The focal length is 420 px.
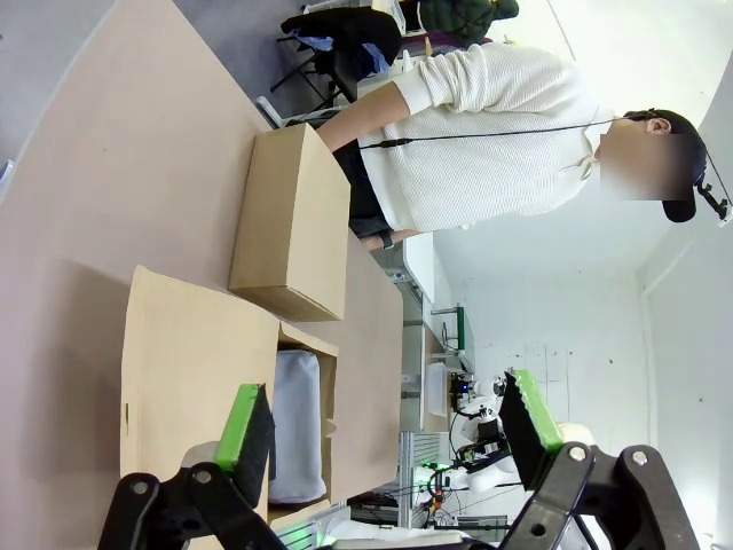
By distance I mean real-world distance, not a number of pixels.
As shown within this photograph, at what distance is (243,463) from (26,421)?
292 mm

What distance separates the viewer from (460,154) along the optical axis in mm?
862

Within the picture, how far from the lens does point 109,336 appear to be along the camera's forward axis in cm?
36.7

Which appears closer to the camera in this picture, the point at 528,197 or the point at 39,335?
the point at 39,335

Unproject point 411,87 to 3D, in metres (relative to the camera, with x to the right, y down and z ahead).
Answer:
(0.114, -0.410, 0.800)

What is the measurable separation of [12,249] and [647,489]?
409mm

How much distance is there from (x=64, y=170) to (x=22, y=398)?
0.216 m

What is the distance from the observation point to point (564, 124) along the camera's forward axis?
2.550 feet

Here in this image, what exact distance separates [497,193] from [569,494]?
907 millimetres

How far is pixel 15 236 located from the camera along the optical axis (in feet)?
0.872

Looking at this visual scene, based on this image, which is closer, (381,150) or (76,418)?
(76,418)

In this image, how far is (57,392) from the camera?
0.960ft

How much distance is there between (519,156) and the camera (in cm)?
83.5

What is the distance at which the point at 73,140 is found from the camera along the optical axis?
13.12 inches

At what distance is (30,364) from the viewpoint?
26.8 cm

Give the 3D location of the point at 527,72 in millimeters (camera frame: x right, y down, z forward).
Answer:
(359, -445, 748)

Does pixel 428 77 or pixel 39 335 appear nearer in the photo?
pixel 39 335

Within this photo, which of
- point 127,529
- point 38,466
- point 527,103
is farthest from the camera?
point 527,103

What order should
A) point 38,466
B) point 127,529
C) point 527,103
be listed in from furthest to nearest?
point 527,103 → point 38,466 → point 127,529

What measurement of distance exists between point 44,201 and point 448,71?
763 millimetres

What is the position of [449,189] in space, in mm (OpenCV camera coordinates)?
(209, -213, 909)

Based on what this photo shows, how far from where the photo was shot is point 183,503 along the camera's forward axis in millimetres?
86

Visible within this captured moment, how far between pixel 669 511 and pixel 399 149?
897 mm
